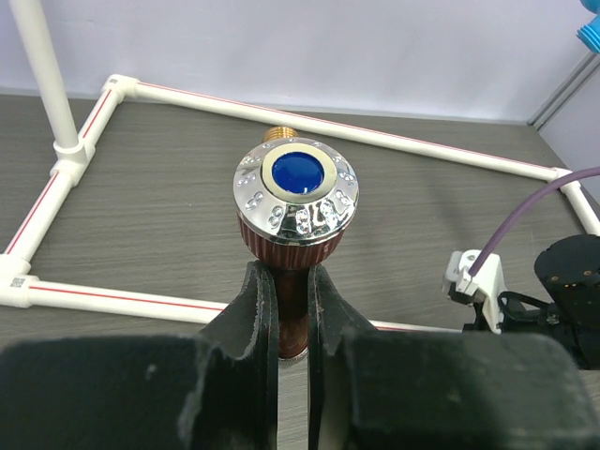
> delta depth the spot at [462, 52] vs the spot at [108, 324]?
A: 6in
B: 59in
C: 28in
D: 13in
D
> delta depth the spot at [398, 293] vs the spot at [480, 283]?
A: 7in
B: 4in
A
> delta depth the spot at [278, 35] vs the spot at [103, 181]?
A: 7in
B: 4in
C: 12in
B
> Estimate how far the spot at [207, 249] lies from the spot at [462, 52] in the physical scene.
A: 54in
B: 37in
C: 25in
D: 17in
C
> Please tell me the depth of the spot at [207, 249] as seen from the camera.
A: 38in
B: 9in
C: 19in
C
